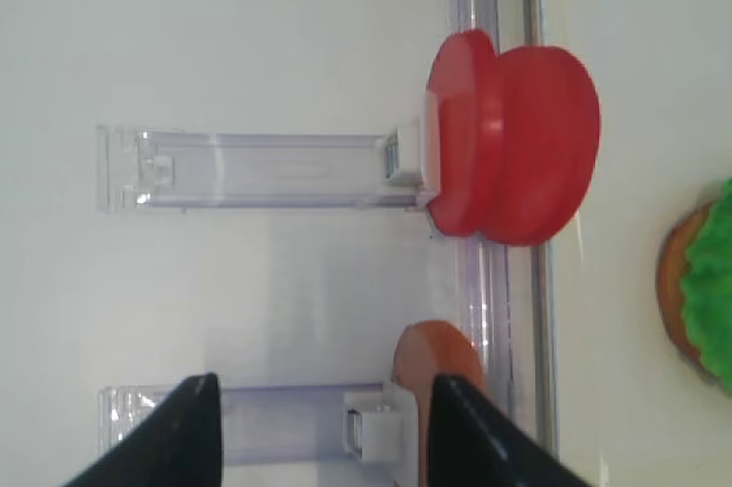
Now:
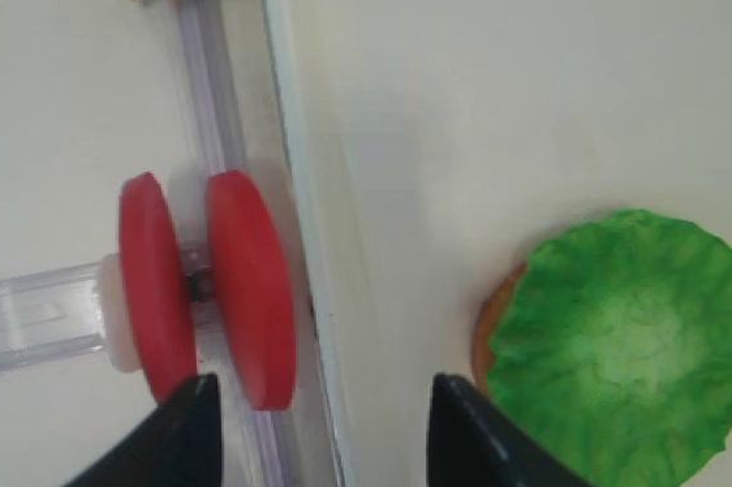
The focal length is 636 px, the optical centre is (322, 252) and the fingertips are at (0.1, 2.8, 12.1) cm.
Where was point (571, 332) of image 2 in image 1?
out of view
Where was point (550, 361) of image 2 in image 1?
out of view
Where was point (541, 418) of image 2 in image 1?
[724, 329]
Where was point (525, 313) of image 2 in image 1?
[720, 231]
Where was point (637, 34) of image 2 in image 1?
out of view
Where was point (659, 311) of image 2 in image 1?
out of view
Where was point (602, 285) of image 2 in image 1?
out of view
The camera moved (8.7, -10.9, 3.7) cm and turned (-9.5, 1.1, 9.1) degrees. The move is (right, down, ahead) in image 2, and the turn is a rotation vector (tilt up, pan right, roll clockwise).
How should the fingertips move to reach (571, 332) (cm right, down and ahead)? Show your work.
In image 1: out of view, so can't triangulate
Estimated depth ≈ 25.5 cm
Right of the camera = (x - centre x) × depth / focal length = (571 - 322) × 25.5 / 636 = 10.0 cm
Down from the camera = (y - centre y) × depth / focal length = (332 - 252) × 25.5 / 636 = 3.2 cm
Offset = (right, down, depth) - fingertips = (10.0, 3.2, 25.5) - (0.1, 2.8, 12.1) = (9.9, 0.4, 13.4) cm
Would the fingertips close on that exact spot? no
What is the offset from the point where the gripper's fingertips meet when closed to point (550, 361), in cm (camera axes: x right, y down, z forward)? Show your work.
In image 1: out of view, so can't triangulate
Estimated depth ≈ 25.4 cm
Right of the camera = (x - centre x) × depth / focal length = (550 - 322) × 25.4 / 636 = 9.1 cm
Down from the camera = (y - centre y) × depth / focal length = (361 - 252) × 25.4 / 636 = 4.4 cm
Offset = (right, down, depth) - fingertips = (9.1, 4.4, 25.4) - (0.1, 2.8, 12.1) = (9.0, 1.6, 13.3) cm
Would the fingertips close on that exact spot? no
